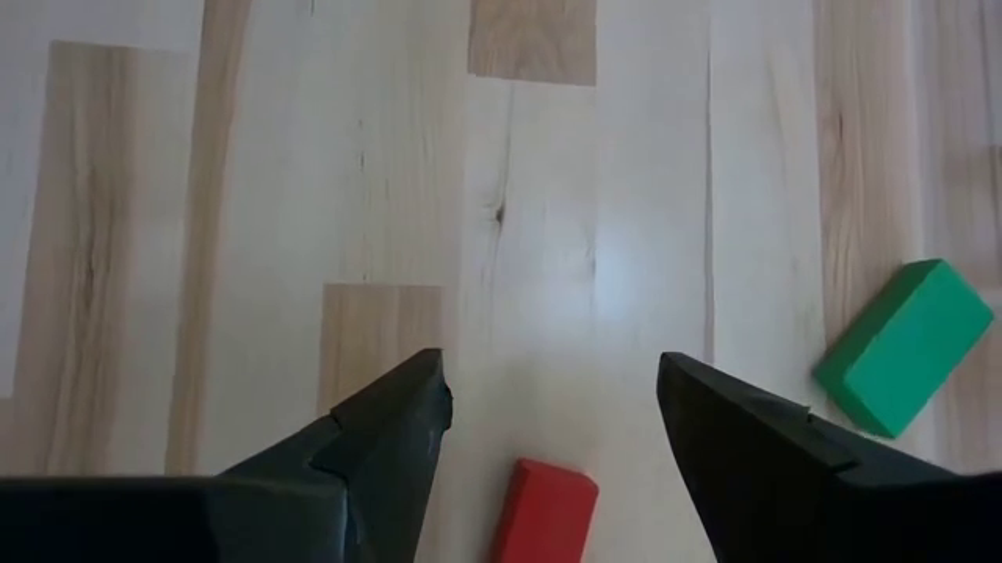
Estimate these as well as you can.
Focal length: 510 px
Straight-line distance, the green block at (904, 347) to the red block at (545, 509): 13.3cm.
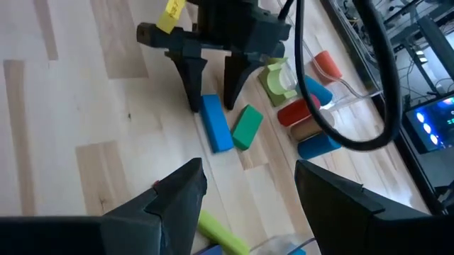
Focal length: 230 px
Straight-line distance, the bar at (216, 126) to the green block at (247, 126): 4.7cm.
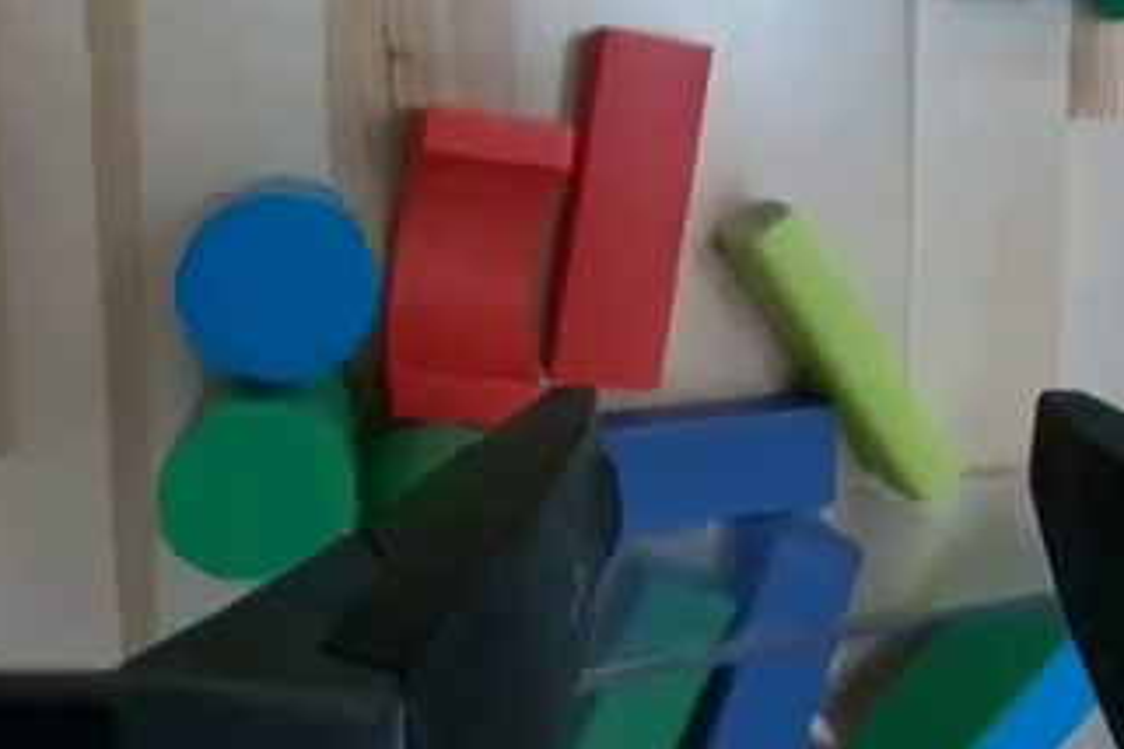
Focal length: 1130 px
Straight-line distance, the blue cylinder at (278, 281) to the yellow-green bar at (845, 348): 12.0cm.
